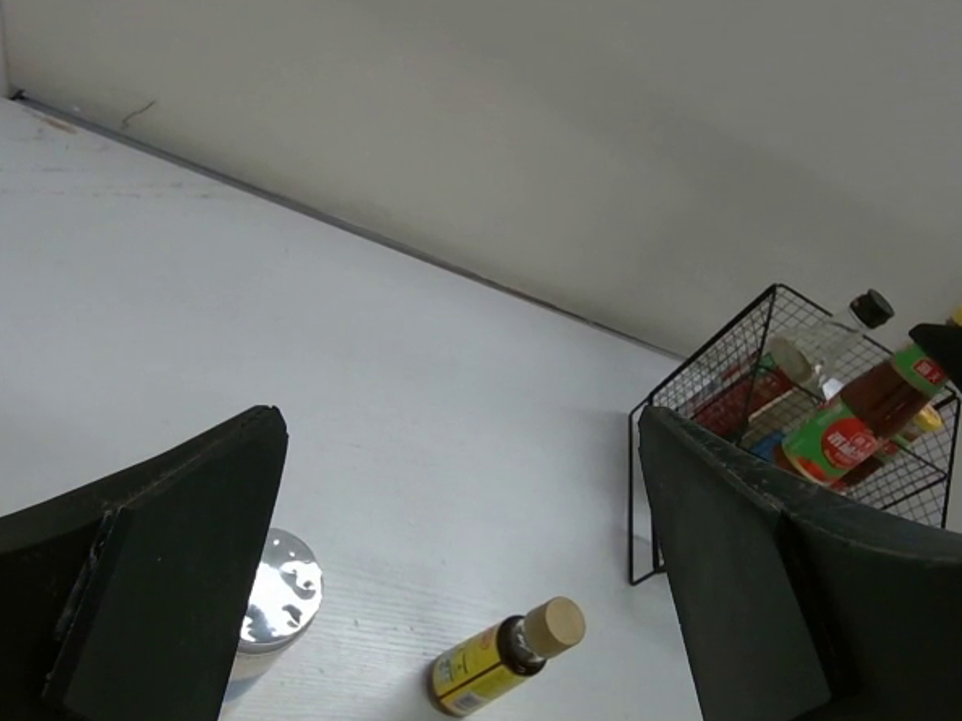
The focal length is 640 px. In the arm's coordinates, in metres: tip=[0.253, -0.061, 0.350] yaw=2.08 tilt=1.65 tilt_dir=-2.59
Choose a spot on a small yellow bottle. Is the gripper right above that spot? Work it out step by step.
Small yellow bottle: at (510, 652)
Where the gripper would land: below the image
Offset right in the image ≈ 0.145 m
Offset up in the image ≈ 0.039 m
Image right, in the arm's axes = (cos(yaw), sin(yaw)) = (cos(2.08), sin(2.08)) = (-0.487, 0.873)
Image up, in the arm's axes = (-sin(yaw), cos(yaw)) = (-0.873, -0.487)
Move = offset right × image right + offset up × image up = 0.145 × (-0.487, 0.873) + 0.039 × (-0.873, -0.487) = (-0.105, 0.108) m
Target = tip + move = (0.253, -0.061) + (-0.105, 0.108) = (0.148, 0.047) m
Distance to move = √((-0.105)² + 0.108²) = 0.151 m
Lined up (within 0.02 m)? 0.151 ≥ 0.02, so no
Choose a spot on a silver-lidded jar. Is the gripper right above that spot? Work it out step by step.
Silver-lidded jar: at (284, 600)
Where the gripper would land: below the image
Offset right in the image ≈ 0.001 m
Offset up in the image ≈ 0.028 m
Image right, in the arm's axes = (cos(yaw), sin(yaw)) = (cos(2.08), sin(2.08)) = (-0.487, 0.873)
Image up, in the arm's axes = (-sin(yaw), cos(yaw)) = (-0.873, -0.487)
Move = offset right × image right + offset up × image up = 0.001 × (-0.487, 0.873) + 0.028 × (-0.873, -0.487) = (-0.025, -0.013) m
Target = tip + move = (0.253, -0.061) + (-0.025, -0.013) = (0.228, -0.074) m
Distance to move = √((-0.025)² + (-0.013)²) = 0.028 m
Lined up (within 0.02 m)? 0.028 ≥ 0.02, so no
